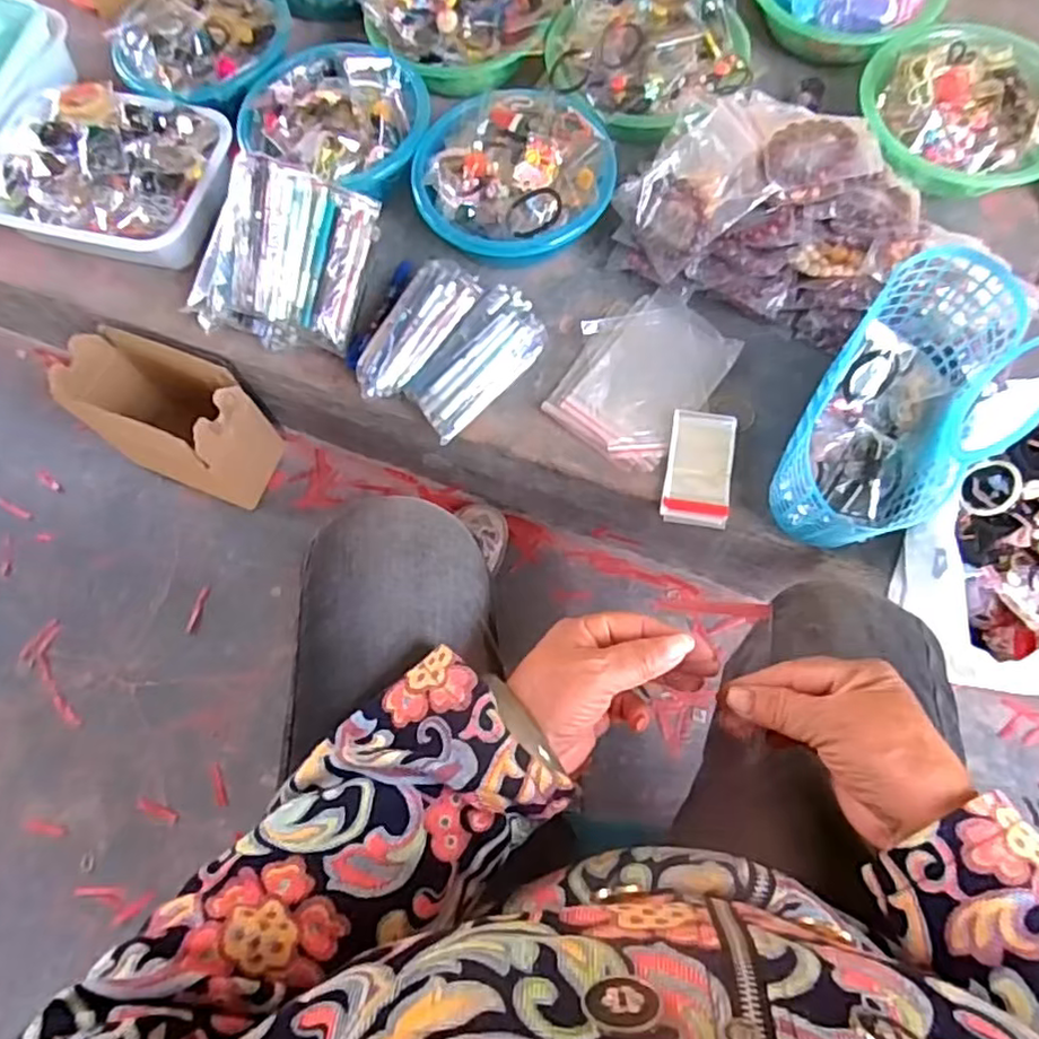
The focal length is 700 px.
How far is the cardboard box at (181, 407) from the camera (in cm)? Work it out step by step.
Opposite edges: (49, 366), (277, 467)
True span ≈ 31.6 cm
Apparent span = √((277 - 49)² + (467 - 366)²) = 249 px
Depth = focal length × true span / apparent span = 700 × 31.6 / 249 = 88.8 cm
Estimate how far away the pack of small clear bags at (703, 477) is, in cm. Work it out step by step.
Opposite edges: (708, 413), (692, 524)
True span ≈ 11.7 cm
Apparent span = √((708 - 692)² + (524 - 413)²) = 112 px
Depth = focal length × true span / apparent span = 700 × 11.7 / 112 = 73.1 cm
